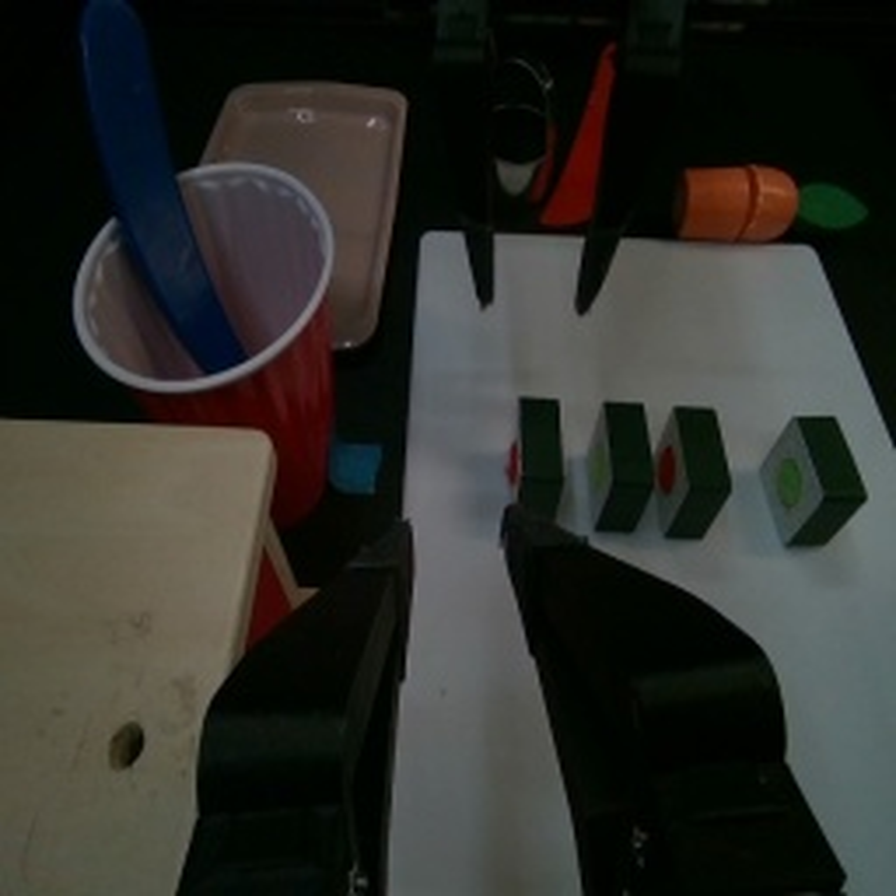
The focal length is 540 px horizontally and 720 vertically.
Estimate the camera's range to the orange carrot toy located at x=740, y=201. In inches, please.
~12.7 inches.

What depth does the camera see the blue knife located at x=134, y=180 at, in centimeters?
~19.9 centimeters.

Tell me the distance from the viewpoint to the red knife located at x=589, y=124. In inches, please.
~15.5 inches.

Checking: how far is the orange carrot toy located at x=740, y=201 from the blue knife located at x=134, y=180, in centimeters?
~31.9 centimeters.

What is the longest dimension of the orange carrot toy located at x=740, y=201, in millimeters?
~71 millimeters.

